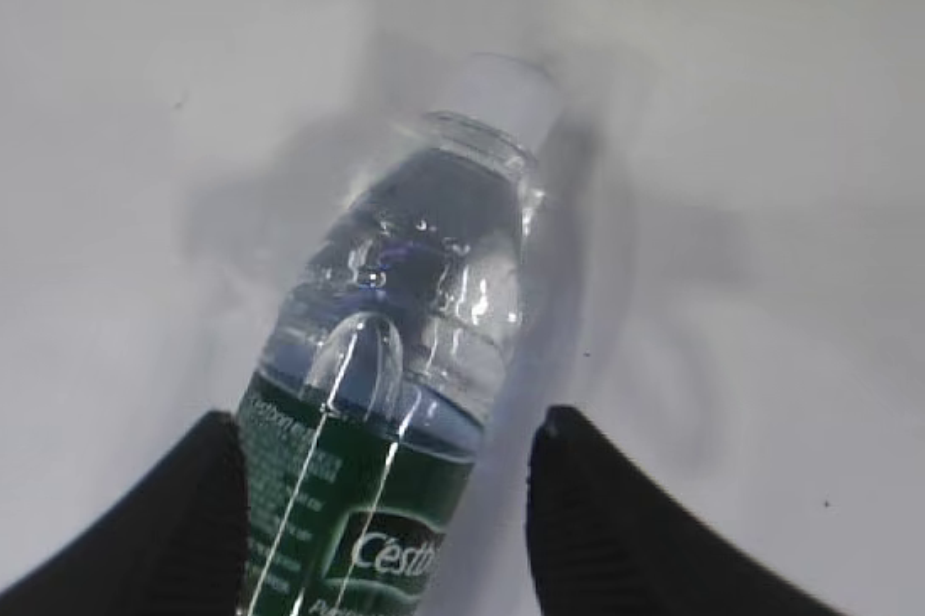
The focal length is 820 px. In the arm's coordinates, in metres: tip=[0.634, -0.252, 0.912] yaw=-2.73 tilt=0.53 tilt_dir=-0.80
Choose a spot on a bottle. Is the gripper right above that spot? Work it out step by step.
Bottle: at (361, 416)
Spot straight below the gripper: (436, 388)
Gap right in the picture ≈ -0.016 m
Gap up in the picture ≈ -0.006 m
Picture right, in the arm's axes = (cos(yaw), sin(yaw)) = (cos(-2.73), sin(-2.73)) = (-0.916, -0.400)
Picture up, in the arm's axes = (-sin(yaw), cos(yaw)) = (0.400, -0.916)
Move = gap right * picture right + gap up * picture up = -0.016 * (-0.916, -0.400) + (-0.006) * (0.400, -0.916) = (0.012, 0.012) m
Target = tip + move = (0.634, -0.252) + (0.012, 0.012) = (0.646, -0.240) m
Distance to move = sqrt(0.012^2 + 0.012^2) = 0.017 m
Lined up (within 0.02 m)? 0.017 < 0.02, so yes
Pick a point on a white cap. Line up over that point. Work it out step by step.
White cap: at (504, 93)
Spot straight below the gripper: (436, 388)
Gap right in the picture ≈ 0.015 m
Gap up in the picture ≈ 0.073 m
Picture right, in the arm's axes = (cos(yaw), sin(yaw)) = (cos(-2.73), sin(-2.73)) = (-0.916, -0.400)
Picture up, in the arm's axes = (-sin(yaw), cos(yaw)) = (0.400, -0.916)
Move = gap right * picture right + gap up * picture up = 0.015 * (-0.916, -0.400) + 0.073 * (0.400, -0.916) = (0.015, -0.073) m
Target = tip + move = (0.634, -0.252) + (0.015, -0.073) = (0.649, -0.325) m
Distance to move = sqrt(0.015^2 + (-0.073)^2) = 0.075 m
Lined up before the move (within 0.02 m)? 0.075 >= 0.02, so no
